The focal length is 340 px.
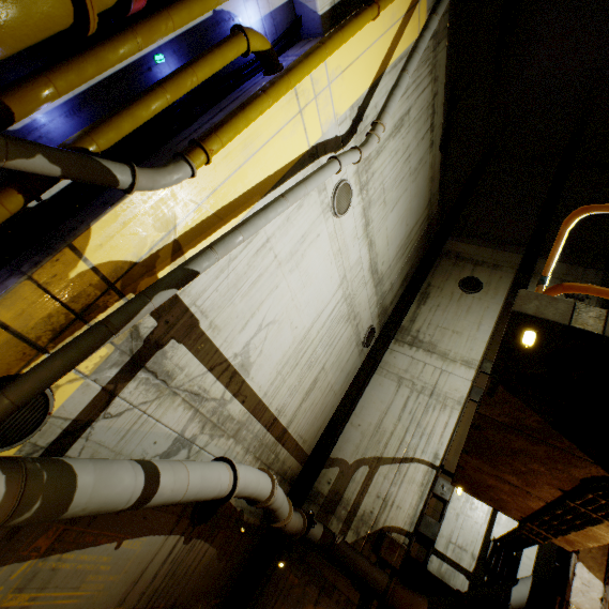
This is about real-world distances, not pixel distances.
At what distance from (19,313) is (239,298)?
9.90 feet

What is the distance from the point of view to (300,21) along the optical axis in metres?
5.46

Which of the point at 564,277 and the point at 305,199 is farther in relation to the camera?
the point at 564,277

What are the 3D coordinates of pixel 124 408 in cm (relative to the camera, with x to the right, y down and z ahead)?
(-242, 139, 459)

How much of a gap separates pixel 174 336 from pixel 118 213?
1.90m

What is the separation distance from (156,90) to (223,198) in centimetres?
150

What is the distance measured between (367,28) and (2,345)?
300 inches

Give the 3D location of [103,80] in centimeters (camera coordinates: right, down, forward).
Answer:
(-217, -241, 359)

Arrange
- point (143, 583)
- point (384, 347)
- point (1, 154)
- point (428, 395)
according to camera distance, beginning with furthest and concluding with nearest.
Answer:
point (384, 347) → point (428, 395) → point (143, 583) → point (1, 154)

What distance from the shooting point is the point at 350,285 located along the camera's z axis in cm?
935

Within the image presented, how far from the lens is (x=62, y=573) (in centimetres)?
461

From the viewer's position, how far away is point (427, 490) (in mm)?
9636

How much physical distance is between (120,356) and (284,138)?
4.07 meters

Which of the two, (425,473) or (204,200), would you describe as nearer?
(204,200)

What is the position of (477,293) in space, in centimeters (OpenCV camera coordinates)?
(652, -42, 1301)

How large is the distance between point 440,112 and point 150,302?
36.7 feet

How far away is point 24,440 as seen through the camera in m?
3.59

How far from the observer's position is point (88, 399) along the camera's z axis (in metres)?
4.12

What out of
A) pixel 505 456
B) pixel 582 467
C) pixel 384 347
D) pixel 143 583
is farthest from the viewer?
pixel 384 347

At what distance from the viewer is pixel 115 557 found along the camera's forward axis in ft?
17.4

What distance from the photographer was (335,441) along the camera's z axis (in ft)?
35.6

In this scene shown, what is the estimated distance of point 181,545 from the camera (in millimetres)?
6648

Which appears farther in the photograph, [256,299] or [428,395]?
[428,395]
